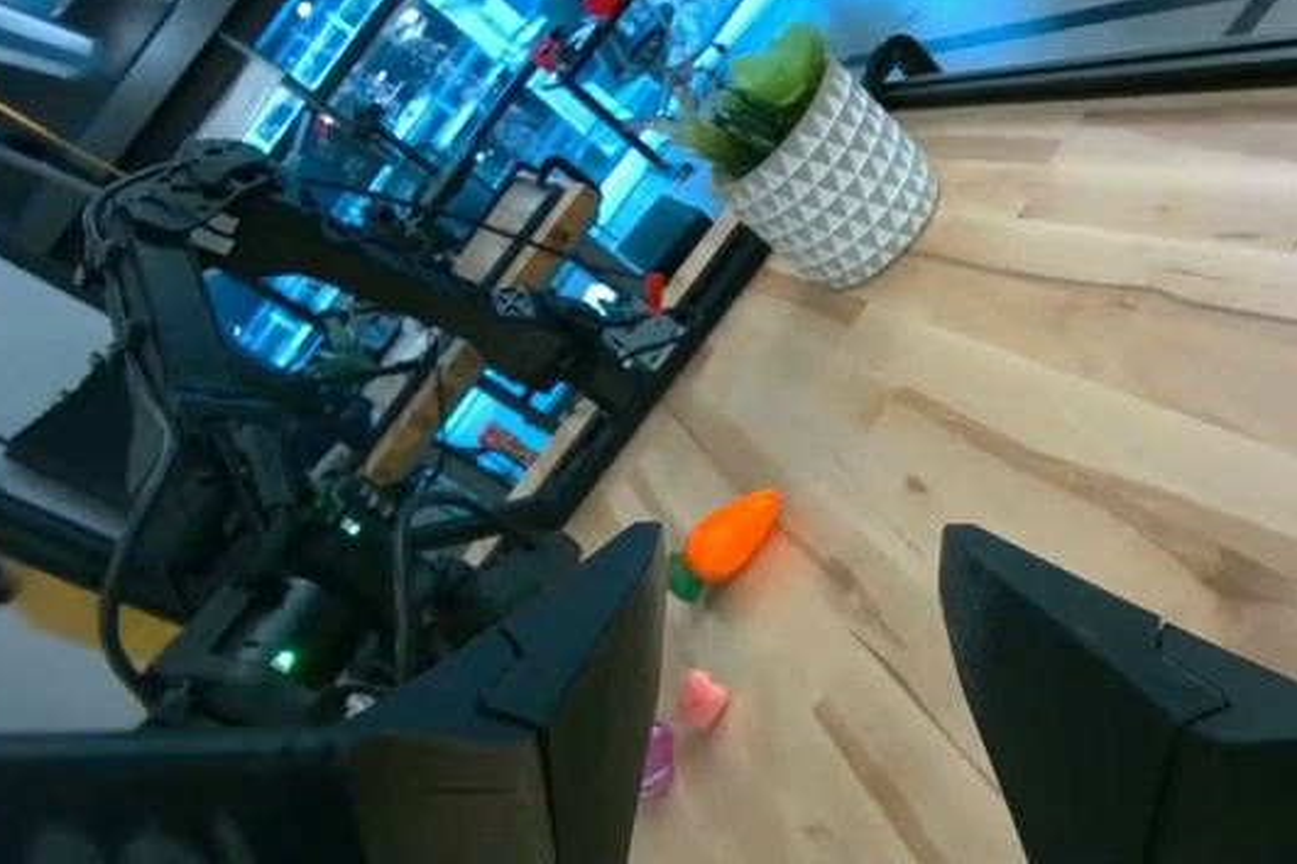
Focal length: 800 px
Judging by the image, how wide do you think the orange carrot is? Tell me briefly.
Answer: Around 4.0 cm, I'd say.
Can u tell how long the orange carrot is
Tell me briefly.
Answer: Probably 7.4 cm.
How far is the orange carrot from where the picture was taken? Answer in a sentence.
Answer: It's about 51.2 cm away.
